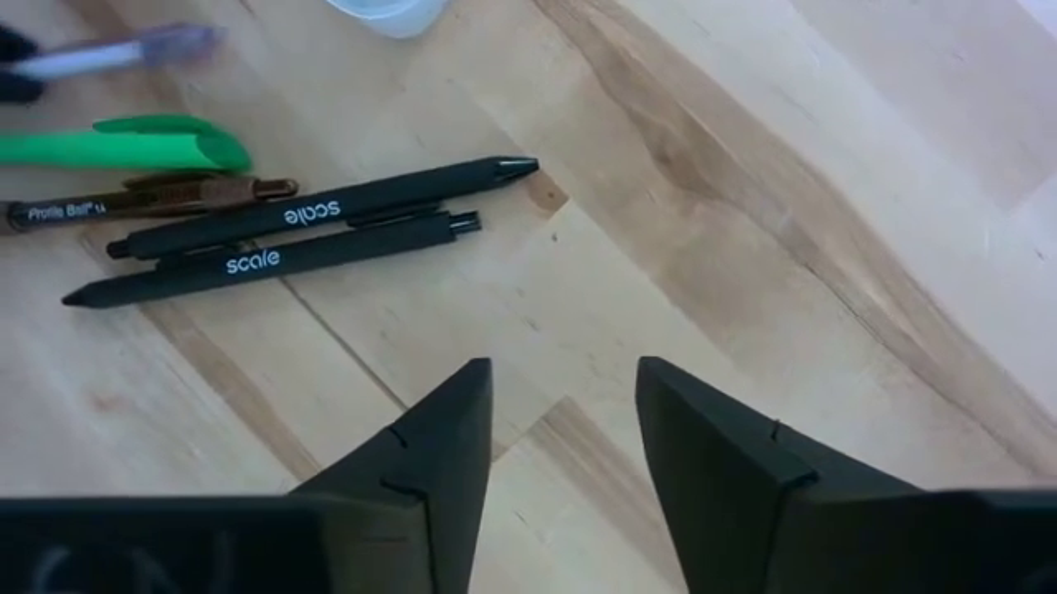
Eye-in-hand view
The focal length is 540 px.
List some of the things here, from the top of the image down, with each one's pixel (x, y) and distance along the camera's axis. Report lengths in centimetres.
green pen: [144, 142]; 17.2 cm
brown pen: [164, 195]; 17.6 cm
black pen: [372, 200]; 16.9 cm
black pen: [200, 273]; 17.4 cm

